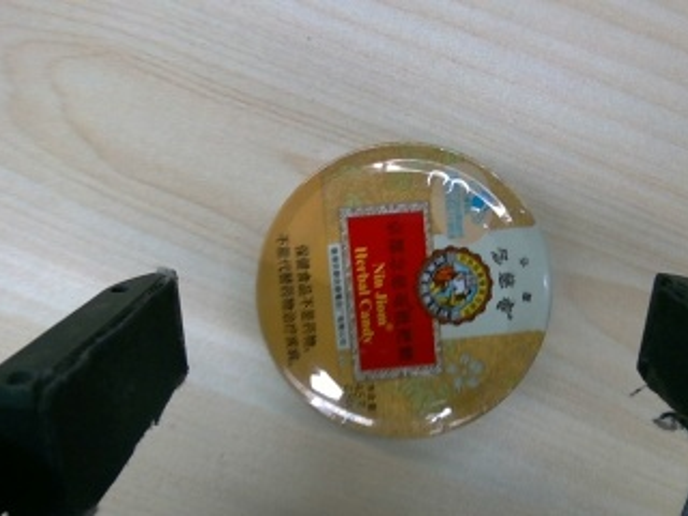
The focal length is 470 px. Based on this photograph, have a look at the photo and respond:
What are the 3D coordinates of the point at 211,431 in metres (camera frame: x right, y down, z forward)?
(-0.038, 0.050, 0.137)

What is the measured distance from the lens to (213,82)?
13.4 cm

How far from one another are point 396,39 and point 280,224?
6.7cm

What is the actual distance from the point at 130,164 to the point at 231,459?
0.294ft

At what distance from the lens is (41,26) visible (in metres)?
0.135

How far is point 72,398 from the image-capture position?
6.1cm

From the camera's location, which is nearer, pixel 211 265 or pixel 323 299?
pixel 323 299

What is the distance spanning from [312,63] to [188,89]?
36 mm

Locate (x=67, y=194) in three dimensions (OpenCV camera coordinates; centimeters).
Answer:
(-7.8, -1.8, 13.6)

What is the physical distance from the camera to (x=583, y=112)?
13.2 centimetres

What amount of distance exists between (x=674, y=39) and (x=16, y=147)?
19.2cm

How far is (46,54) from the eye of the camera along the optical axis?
0.135m

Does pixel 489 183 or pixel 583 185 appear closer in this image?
pixel 489 183

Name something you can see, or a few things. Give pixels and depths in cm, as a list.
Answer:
- candy tin [405,291]: 10.8 cm

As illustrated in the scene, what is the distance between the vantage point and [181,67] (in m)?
0.135

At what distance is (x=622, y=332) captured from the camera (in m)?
0.133

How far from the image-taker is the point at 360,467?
13.6 cm
